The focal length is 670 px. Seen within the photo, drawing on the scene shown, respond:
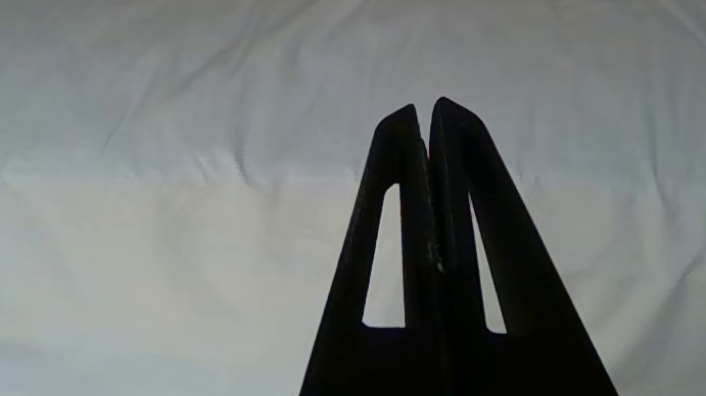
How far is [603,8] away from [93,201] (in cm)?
34.4

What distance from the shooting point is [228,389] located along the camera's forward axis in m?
0.50

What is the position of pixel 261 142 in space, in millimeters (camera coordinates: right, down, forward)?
(-53, -33, 384)

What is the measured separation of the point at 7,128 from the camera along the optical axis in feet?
1.32

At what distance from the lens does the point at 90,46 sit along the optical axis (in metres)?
0.42

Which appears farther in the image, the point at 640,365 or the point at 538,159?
the point at 640,365

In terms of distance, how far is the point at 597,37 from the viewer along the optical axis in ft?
1.33

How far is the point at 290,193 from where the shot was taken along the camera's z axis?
1.254 feet

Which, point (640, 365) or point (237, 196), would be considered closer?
point (237, 196)

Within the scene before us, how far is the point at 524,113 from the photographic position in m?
0.38

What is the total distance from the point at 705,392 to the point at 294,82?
1.146ft

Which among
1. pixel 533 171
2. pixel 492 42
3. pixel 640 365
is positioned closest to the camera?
pixel 533 171

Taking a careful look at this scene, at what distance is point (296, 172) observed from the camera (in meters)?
0.38

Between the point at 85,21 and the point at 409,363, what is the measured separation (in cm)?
42.3

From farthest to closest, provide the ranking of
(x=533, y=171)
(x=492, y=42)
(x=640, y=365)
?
(x=640, y=365)
(x=492, y=42)
(x=533, y=171)

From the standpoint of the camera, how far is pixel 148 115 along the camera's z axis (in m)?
0.40

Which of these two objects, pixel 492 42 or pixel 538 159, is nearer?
pixel 538 159

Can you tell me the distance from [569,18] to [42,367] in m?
0.46

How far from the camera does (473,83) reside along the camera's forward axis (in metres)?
0.39

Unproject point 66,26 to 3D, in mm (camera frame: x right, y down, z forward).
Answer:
(-190, -115, 436)

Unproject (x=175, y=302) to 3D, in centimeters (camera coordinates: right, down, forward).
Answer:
(-11.8, 6.9, 44.8)

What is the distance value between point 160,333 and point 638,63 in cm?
36.2

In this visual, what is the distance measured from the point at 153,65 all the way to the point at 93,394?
0.27 m
